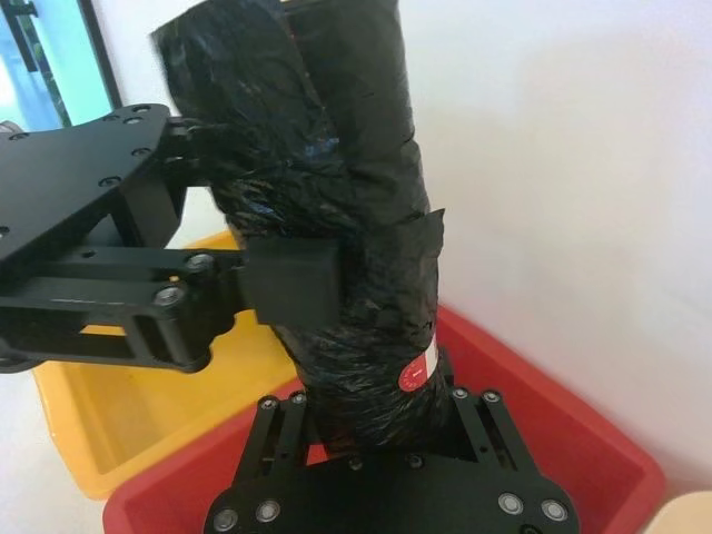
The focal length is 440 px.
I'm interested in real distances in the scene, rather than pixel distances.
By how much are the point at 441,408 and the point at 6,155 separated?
14.8 centimetres

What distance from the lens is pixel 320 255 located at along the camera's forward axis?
9.3 centimetres

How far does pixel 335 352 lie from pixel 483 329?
0.223 metres

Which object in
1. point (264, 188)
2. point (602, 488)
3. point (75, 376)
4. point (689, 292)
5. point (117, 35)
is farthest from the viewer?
point (117, 35)

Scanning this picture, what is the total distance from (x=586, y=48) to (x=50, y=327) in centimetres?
22.9

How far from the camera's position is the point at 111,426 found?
323 millimetres

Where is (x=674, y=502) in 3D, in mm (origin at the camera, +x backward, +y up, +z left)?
(-215, -117, -157)

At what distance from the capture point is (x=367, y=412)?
0.402 ft

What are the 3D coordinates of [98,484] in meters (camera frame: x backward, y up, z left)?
(-0.225, -0.113, 0.135)

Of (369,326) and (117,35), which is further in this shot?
(117,35)

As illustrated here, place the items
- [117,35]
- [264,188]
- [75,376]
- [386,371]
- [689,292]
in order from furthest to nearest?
[117,35]
[75,376]
[689,292]
[386,371]
[264,188]

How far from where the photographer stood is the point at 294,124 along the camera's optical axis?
8.6 cm

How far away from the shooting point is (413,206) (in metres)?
0.100

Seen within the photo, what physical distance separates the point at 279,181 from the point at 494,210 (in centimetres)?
20.4

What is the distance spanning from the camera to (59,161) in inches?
4.76

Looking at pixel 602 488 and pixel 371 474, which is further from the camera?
pixel 602 488

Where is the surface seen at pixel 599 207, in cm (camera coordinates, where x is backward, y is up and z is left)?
(-22.2, 3.1, -12.3)

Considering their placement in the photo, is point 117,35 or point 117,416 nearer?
point 117,416

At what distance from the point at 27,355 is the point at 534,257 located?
24.7 cm

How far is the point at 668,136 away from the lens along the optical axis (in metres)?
0.186

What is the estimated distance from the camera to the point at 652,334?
22.7 cm

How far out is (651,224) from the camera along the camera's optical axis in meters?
0.206

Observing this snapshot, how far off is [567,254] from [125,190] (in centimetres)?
22.3
